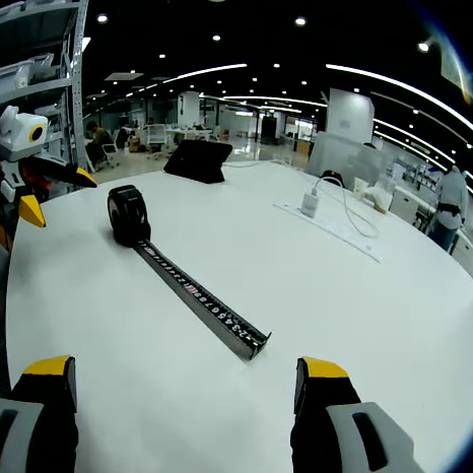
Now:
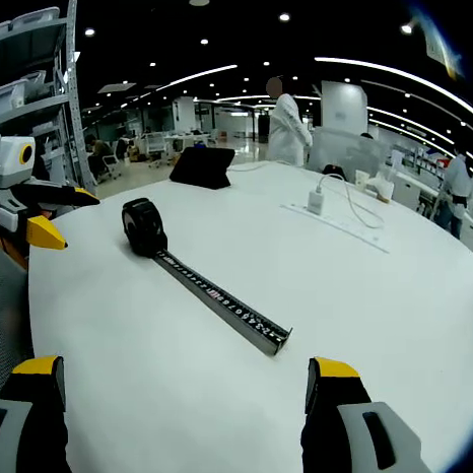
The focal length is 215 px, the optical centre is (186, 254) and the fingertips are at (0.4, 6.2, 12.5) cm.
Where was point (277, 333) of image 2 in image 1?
[254, 336]
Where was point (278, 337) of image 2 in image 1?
[255, 341]
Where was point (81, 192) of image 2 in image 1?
[82, 174]
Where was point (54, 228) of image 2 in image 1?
[39, 211]
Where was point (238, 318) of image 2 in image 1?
[213, 317]
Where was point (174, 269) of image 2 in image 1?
[153, 260]
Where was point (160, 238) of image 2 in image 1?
[144, 227]
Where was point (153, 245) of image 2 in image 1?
[136, 234]
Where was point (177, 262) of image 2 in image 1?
[157, 253]
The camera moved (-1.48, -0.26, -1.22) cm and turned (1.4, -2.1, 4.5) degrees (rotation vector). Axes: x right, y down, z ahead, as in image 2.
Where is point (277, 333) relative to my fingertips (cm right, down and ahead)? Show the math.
In image 1: (254, 336)
Lens distortion: too large to triangulate
Estimated depth ≈ 18.8 cm
Right of the camera ≈ 8.9 cm
Down from the camera ≈ 7.7 cm
Offset = (right, down, depth) - fingertips = (8.9, 7.7, 18.8) - (0.4, 6.2, 12.5) = (8.5, 1.5, 6.3) cm
Would closing now pinch that exact spot? no
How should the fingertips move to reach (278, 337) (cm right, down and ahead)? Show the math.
In image 1: (255, 341)
Lens distortion: too large to triangulate
Estimated depth ≈ 18.3 cm
Right of the camera ≈ 8.9 cm
Down from the camera ≈ 8.0 cm
Offset = (right, down, depth) - fingertips = (8.9, 8.0, 18.3) - (0.4, 6.2, 12.5) = (8.5, 1.8, 5.8) cm
Would closing now pinch that exact spot? no
